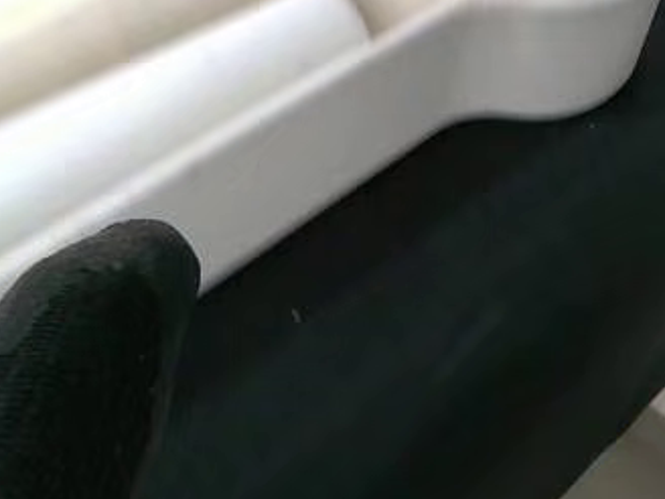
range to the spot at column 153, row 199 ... 159 mm
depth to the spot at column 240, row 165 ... 168 mm
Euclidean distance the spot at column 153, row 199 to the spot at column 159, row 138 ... 21 mm
